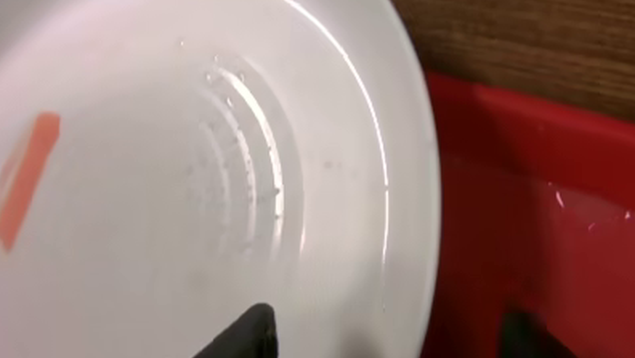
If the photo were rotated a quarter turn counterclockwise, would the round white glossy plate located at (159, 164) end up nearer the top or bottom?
Bottom
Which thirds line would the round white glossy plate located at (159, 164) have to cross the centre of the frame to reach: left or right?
Right
